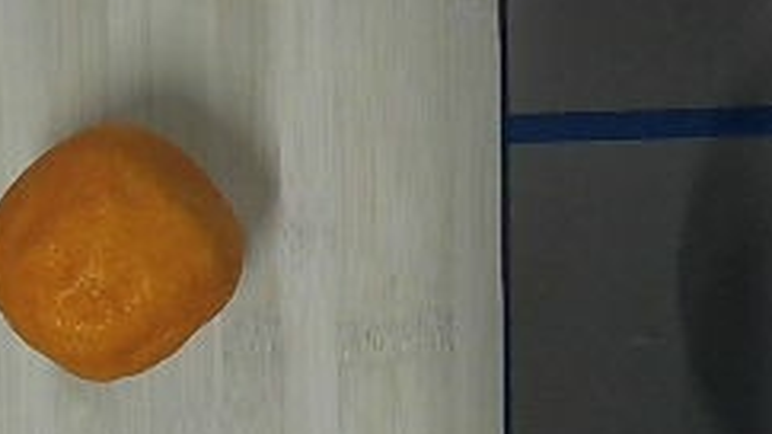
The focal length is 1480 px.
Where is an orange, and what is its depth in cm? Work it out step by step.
Location: (116, 253)
Edges: (17, 337), (203, 166)
Size in the image = sqrt((203 - 17)^2 + (337 - 166)^2) = 253 px
Real size ≈ 7.6 cm
Distance from the camera = focal length * real size / size in the image = 1480 * 7.6 / 253 = 44.5 cm
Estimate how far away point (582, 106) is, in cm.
49.5
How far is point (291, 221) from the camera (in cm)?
49.3
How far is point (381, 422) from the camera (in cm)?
50.0
